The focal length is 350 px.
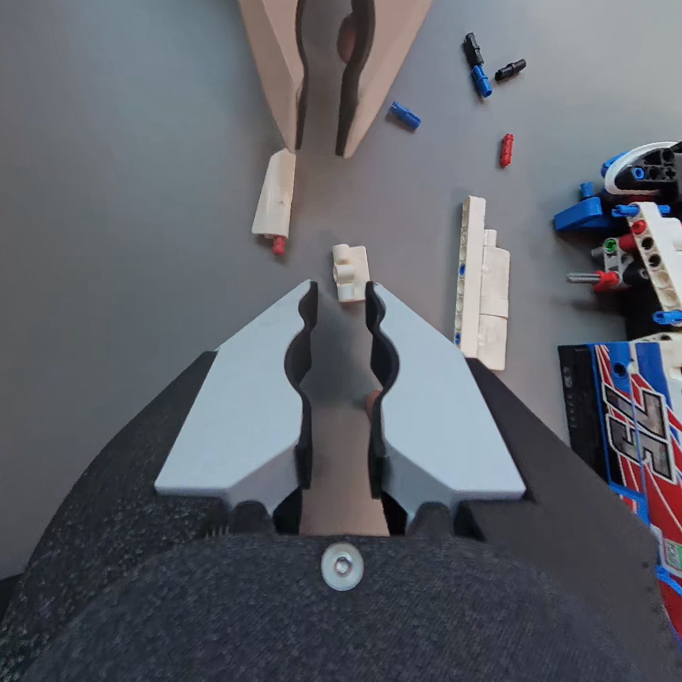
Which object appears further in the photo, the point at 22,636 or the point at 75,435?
the point at 75,435

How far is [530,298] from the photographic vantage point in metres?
0.171

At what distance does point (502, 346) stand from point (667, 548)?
9.7 centimetres

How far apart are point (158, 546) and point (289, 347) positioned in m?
0.052

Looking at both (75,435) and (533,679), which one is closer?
(533,679)

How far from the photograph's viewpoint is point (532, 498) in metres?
0.064

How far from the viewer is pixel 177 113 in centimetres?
14.6

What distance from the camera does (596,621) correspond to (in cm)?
4.7

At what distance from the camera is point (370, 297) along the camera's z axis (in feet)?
0.409

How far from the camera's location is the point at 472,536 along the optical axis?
0.207ft

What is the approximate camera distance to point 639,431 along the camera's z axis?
0.149 m

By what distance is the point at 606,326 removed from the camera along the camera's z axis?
0.580 feet

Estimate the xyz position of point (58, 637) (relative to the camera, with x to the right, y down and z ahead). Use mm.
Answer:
(-36, 37, 48)

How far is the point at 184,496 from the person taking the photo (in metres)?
0.065

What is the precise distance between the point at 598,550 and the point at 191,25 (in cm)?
22.1

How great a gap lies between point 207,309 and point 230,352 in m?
0.060

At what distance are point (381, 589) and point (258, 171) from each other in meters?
0.154

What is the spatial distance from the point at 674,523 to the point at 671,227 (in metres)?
0.117

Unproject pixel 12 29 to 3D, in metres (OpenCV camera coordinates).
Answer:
(-0.133, -0.127, 0.135)

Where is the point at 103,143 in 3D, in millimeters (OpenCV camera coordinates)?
(-98, -82, 141)
